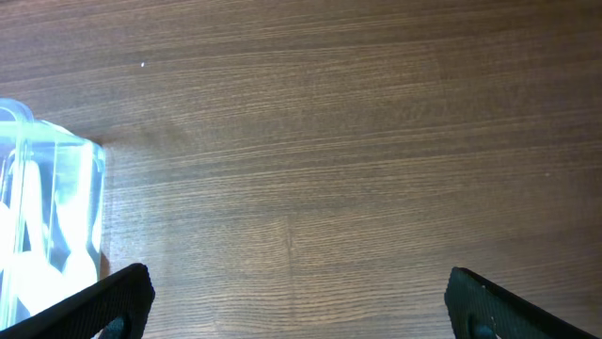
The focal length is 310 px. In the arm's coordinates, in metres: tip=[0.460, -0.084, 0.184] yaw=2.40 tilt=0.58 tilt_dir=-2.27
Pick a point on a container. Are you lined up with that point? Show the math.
Container: at (51, 160)
Going straight down, the gripper lands at: (305, 236)
Error right in the image ≈ -0.259 m
Error up in the image ≈ 0.072 m
Image right, in the arm's axes = (cos(yaw), sin(yaw)) = (cos(2.40), sin(2.40)) = (-0.737, 0.675)
Image up, in the arm's axes = (-sin(yaw), cos(yaw)) = (-0.675, -0.737)
Move = error right × image right + error up × image up = -0.259 × (-0.737, 0.675) + 0.072 × (-0.675, -0.737) = (0.142, -0.228) m
Goal = tip + move = (0.460, -0.084) + (0.142, -0.228) = (0.602, -0.312) m
Distance to move = √(0.142² + (-0.228)²) = 0.269 m
Lined up (within 0.02 m)? 0.269 ≥ 0.02, so no
